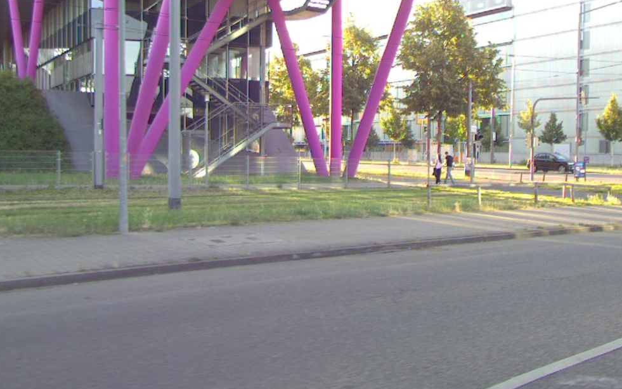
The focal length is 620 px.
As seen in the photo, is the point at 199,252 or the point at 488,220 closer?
the point at 199,252

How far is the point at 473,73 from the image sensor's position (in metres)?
44.1

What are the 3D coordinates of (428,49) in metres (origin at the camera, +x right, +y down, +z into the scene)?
(7.91, -9.40, 42.17)

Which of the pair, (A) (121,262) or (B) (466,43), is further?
(B) (466,43)

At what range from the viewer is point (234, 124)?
36555mm

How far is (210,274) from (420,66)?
1549 inches

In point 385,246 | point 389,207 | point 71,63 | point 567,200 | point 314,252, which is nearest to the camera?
point 314,252

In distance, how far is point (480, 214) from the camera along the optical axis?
16525 millimetres

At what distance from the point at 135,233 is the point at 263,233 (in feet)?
7.92

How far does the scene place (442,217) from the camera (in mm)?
15478

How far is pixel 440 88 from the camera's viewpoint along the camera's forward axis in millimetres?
43014

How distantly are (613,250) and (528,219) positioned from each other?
15.1ft

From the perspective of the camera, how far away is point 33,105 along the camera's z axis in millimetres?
35413

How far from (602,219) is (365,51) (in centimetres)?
3941

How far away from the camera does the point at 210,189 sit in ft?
81.4

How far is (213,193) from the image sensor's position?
2322 cm

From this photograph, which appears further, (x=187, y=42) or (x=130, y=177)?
(x=187, y=42)

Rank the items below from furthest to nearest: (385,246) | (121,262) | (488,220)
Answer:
(488,220) → (385,246) → (121,262)

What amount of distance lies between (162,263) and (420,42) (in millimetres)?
42029

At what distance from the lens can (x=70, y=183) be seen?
75.1 feet

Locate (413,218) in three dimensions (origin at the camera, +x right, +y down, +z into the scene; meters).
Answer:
(2.46, 0.55, 15.19)

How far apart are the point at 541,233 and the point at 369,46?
4204 centimetres

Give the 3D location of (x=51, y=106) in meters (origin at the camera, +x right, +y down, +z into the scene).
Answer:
(-15.34, -5.00, 36.07)
